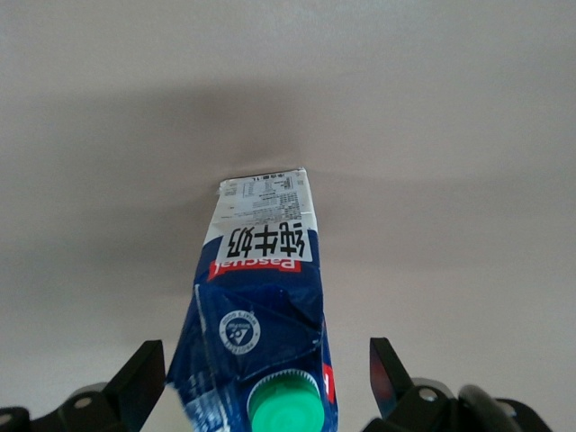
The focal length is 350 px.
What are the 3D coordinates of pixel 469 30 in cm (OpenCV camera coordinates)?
(13.5, -14.1, 26.0)

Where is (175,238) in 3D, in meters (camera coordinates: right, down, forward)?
(-0.108, 0.019, 0.328)

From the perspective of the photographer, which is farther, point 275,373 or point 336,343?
point 336,343

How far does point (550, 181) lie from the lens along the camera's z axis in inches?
12.57

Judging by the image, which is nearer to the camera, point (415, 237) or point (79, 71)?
point (79, 71)

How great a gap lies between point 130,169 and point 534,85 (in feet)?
1.12

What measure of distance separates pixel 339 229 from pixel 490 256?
16.3cm

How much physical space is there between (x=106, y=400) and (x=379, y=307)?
1.033ft

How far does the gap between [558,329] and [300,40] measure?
1.414 ft

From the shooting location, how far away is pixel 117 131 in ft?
0.93

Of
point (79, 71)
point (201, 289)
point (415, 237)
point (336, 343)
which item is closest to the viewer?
point (201, 289)

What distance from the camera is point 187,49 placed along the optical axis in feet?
0.85

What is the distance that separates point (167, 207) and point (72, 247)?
10.4cm

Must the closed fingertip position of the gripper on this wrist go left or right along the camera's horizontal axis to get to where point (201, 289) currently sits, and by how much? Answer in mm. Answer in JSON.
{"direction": "left", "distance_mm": 29}

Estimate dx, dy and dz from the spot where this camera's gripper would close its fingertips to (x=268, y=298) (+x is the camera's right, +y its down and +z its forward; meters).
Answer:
(0.001, -0.024, -0.010)

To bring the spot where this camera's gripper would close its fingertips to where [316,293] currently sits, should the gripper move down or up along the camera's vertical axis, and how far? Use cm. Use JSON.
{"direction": "up", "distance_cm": 2.5}

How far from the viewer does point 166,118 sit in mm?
279

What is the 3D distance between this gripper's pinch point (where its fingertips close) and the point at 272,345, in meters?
0.02

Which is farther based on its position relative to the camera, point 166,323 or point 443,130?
point 166,323

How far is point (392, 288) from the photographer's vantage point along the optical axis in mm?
367

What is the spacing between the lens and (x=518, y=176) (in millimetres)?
316

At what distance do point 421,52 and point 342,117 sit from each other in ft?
0.25

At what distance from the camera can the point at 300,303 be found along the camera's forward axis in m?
0.15

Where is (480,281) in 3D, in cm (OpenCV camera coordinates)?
(20.2, 6.8, 36.7)

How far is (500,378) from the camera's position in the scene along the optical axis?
43.9cm

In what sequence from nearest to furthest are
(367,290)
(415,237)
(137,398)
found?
1. (137,398)
2. (415,237)
3. (367,290)

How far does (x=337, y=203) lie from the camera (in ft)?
1.05
